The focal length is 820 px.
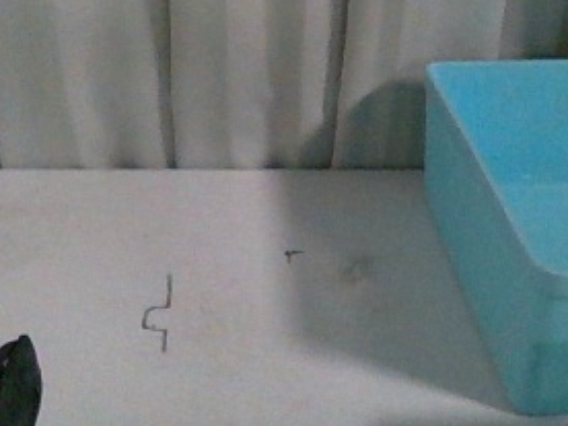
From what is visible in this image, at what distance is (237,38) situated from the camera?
1.843 feet

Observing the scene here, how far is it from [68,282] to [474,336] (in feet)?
0.83

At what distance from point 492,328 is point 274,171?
23.3cm

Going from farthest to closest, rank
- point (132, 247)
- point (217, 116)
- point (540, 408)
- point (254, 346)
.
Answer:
point (217, 116)
point (132, 247)
point (254, 346)
point (540, 408)

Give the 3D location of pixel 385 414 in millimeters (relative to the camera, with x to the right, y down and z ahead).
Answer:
(54, 106, 437)

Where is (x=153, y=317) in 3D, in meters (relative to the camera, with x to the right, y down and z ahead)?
(-0.078, 0.063, 0.496)

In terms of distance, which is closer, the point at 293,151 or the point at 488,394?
the point at 488,394

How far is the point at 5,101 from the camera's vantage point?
1.930ft

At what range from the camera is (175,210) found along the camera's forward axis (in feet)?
1.93

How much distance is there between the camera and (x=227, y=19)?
551 mm

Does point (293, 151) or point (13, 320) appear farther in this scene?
point (293, 151)

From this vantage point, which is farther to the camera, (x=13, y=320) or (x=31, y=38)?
(x=31, y=38)

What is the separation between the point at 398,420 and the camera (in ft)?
1.43

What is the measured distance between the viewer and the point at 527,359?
1.362 feet

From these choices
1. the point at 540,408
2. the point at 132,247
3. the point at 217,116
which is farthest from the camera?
the point at 217,116

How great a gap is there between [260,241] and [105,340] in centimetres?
13.1

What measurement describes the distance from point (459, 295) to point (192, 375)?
0.18 m

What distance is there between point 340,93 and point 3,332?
28.4 cm

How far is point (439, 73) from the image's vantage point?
561mm

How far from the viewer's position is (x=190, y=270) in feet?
1.75

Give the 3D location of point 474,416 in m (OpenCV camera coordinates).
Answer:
(0.100, 0.107, 0.437)

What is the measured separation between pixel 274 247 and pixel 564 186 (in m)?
0.23

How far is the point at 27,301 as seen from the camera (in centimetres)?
50.6
